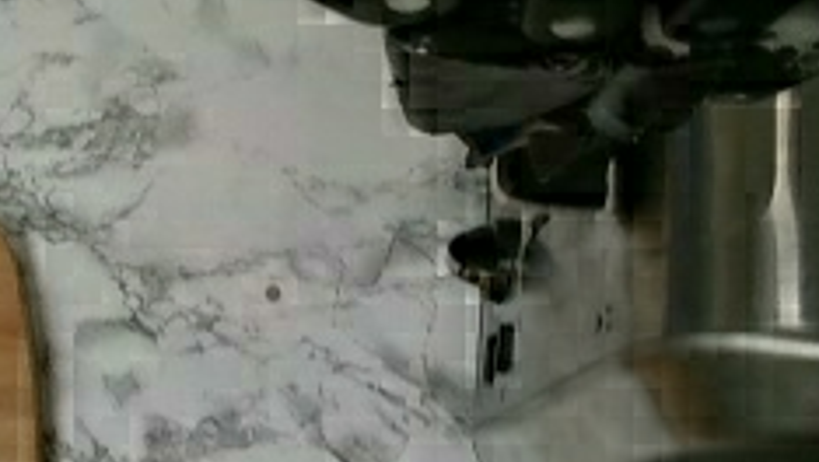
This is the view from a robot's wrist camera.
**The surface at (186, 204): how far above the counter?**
~0.0 cm.

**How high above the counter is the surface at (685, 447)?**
~15.2 cm.

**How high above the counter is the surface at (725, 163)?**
~17.3 cm.

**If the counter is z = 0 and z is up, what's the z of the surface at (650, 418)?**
~14.8 cm.

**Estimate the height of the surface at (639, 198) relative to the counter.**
~15.3 cm.

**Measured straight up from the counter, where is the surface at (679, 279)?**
~16.4 cm.

